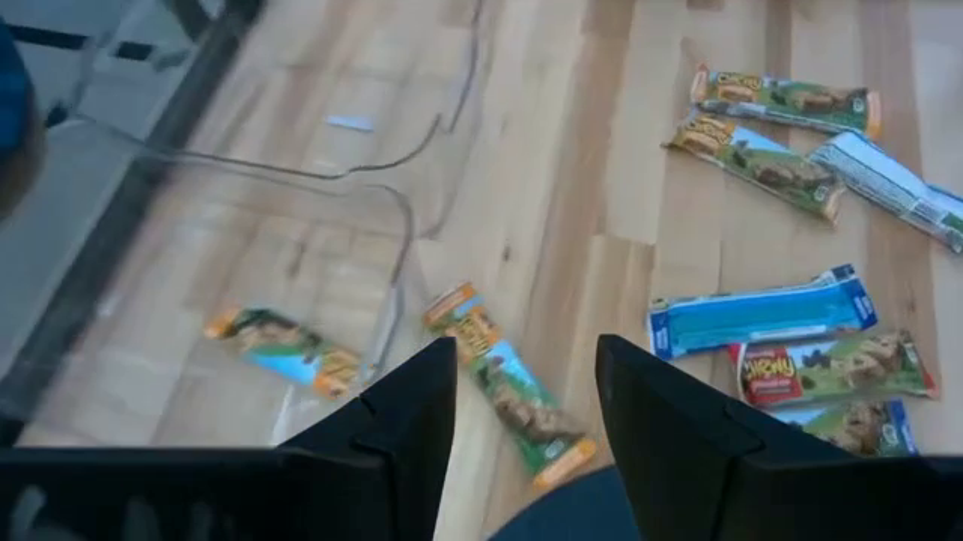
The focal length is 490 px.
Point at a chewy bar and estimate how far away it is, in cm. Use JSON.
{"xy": [823, 307], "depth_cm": 30.6}
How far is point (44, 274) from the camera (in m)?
0.353
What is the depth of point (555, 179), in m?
0.378
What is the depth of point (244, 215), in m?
0.392
